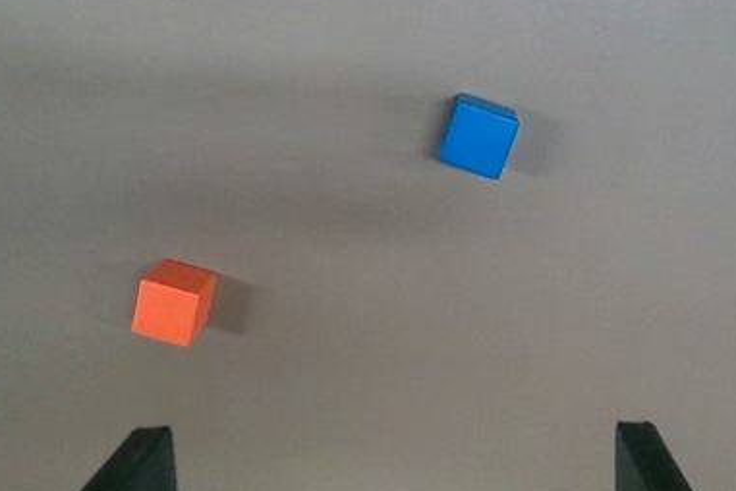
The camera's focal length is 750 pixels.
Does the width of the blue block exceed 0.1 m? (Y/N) N
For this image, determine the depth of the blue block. 0.572 m from the camera.
